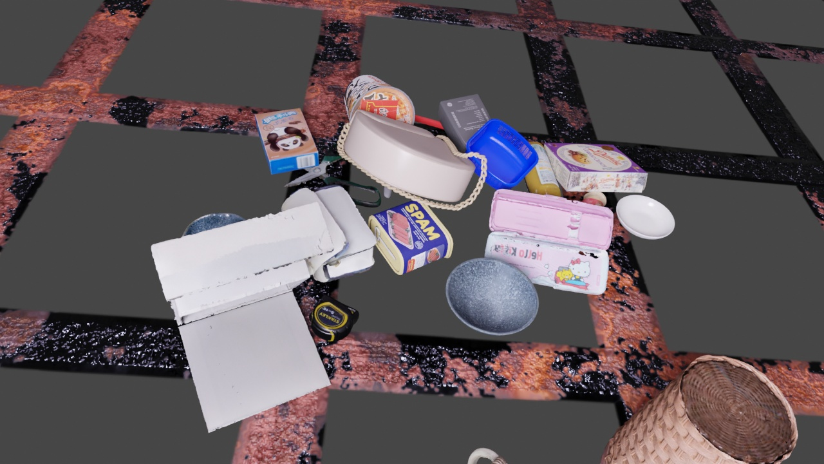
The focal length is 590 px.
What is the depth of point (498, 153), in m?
1.019
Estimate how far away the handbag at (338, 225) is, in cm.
91.2
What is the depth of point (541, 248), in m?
0.946
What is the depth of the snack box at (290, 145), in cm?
107.6
